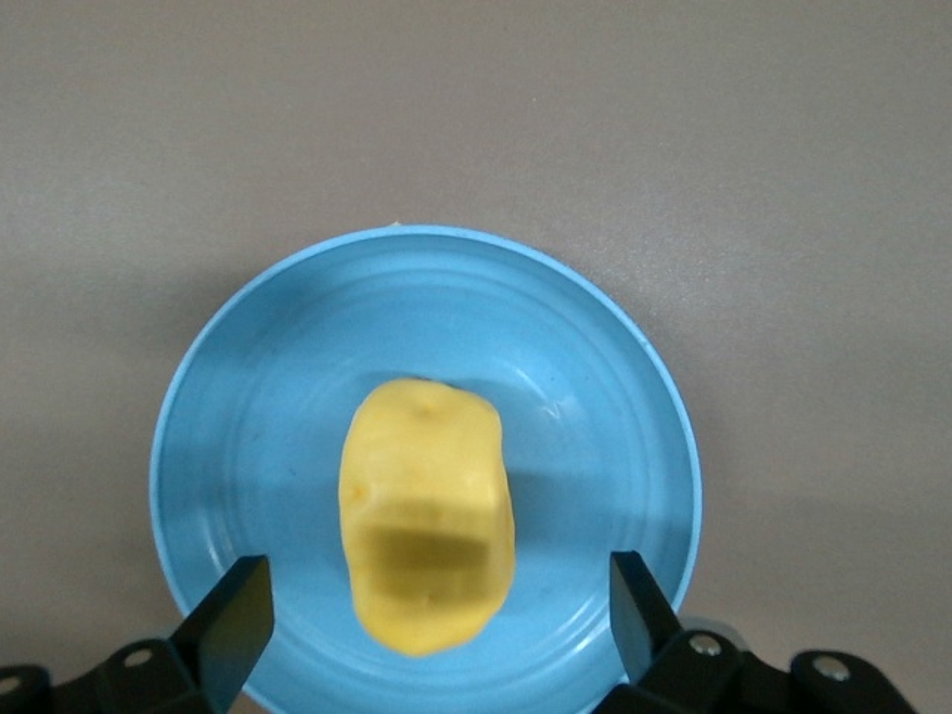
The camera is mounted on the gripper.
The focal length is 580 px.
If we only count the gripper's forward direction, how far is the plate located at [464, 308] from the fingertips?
About 5.4 centimeters, forward only.

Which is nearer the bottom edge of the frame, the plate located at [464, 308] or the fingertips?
The fingertips are closer to the bottom edge than the plate located at [464, 308].

